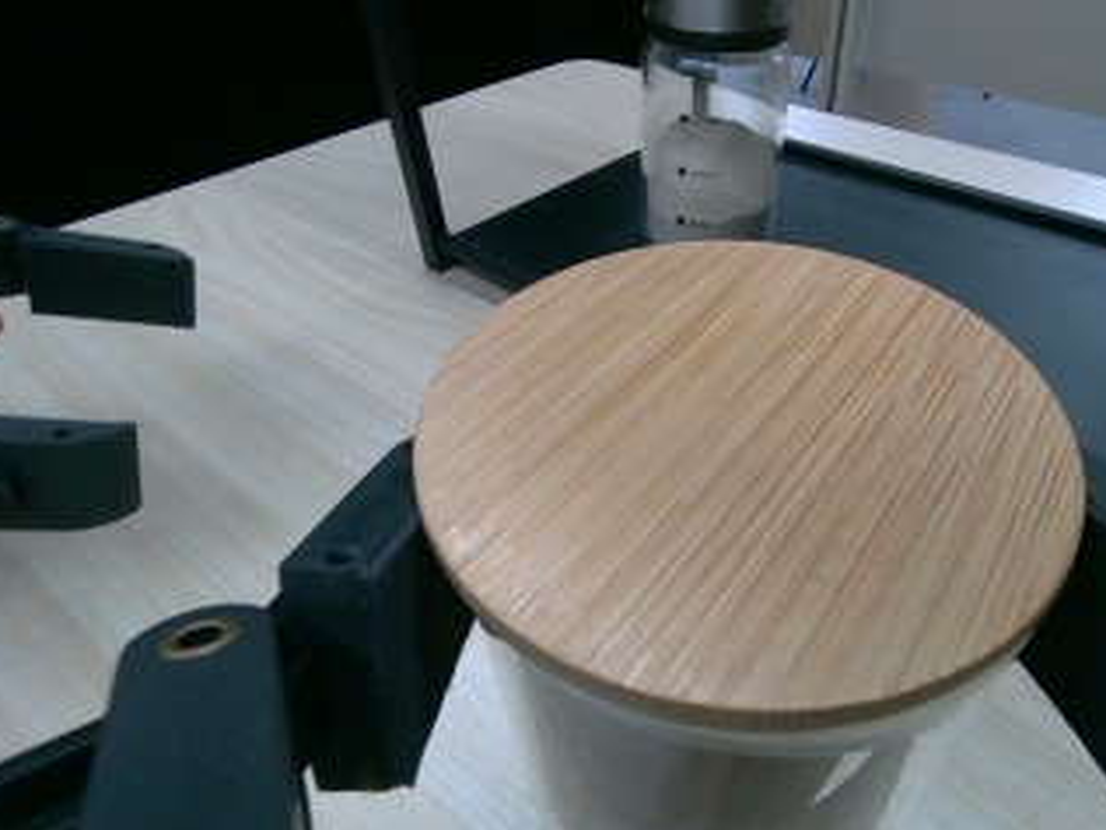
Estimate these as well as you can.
Operator: Can you estimate how wide the round bamboo lid @ 750,464 actually is?
Options: 2.7 cm | 5.8 cm
Robot: 5.8 cm
Operator: If I'm looking through this camera, how far away is the round bamboo lid @ 750,464?
Options: 6.8 cm | 10.0 cm | 14.7 cm
Robot: 6.8 cm
